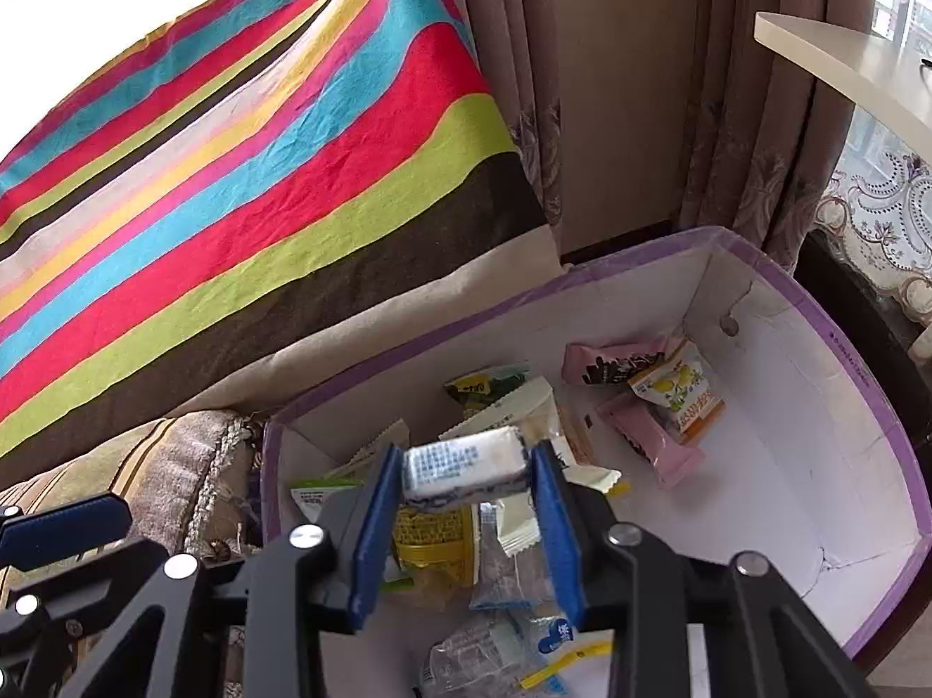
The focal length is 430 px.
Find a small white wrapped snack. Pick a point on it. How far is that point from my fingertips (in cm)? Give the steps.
Where the fingertips would meet: at (471, 467), depth ~ 12.9 cm
Small white wrapped snack: at (463, 466), depth ~ 10.7 cm
Ahead = object depth - fingertip depth = 10.7 - 12.9 = -2.2 cm
Right of the fingertips ~ -0.2 cm
Down from the fingertips ~ -0.7 cm
Total distance = sqrt(ahead**2 + right**2 + down**2) = sqrt((-2.2)**2 + (-0.2)**2 + (-0.7)**2) = 2.3 cm
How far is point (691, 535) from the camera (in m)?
0.24
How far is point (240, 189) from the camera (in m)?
0.29
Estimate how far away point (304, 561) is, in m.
0.07
